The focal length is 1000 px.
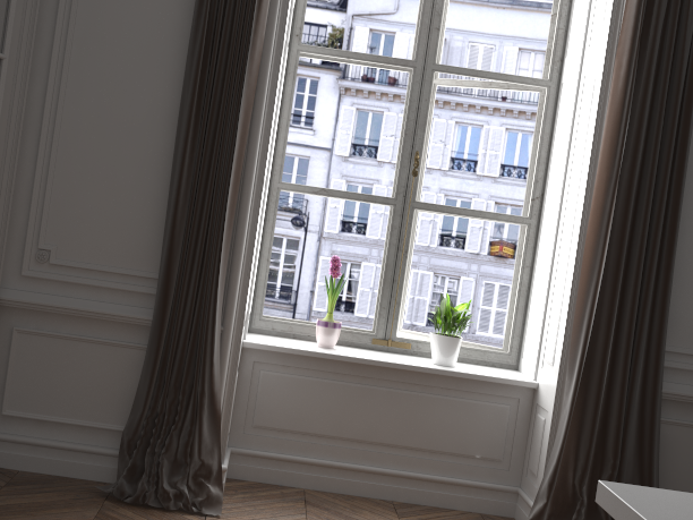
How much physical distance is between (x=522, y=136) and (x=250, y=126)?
4082 mm

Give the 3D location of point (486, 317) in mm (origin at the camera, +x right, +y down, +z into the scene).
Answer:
(1130, 466, 8215)

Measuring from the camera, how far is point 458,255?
27.0 feet

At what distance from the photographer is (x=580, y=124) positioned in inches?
193

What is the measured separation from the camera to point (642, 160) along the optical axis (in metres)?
4.63

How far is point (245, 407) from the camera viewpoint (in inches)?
197

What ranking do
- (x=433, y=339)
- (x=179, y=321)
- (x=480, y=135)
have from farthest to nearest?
(x=480, y=135) → (x=433, y=339) → (x=179, y=321)

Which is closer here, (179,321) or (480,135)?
(179,321)

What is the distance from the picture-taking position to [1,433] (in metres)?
4.56

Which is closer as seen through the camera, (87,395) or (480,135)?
(87,395)

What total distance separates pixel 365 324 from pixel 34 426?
3999mm

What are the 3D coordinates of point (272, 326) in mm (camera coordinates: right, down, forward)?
(-393, 352, 5286)

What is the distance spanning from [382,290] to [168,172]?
138cm

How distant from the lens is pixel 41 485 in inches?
173

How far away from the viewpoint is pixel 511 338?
5379 mm

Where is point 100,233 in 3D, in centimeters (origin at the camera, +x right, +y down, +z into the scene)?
(-114, -12, 456)

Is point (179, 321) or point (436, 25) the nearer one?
point (179, 321)

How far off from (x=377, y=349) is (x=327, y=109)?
10.7 ft

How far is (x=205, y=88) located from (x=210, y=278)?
2.82ft

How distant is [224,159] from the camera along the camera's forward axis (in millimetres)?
4479

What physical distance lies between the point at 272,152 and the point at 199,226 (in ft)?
2.12

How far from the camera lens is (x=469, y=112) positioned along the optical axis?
8.19m

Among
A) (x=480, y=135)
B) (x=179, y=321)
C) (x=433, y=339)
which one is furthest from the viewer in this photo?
(x=480, y=135)
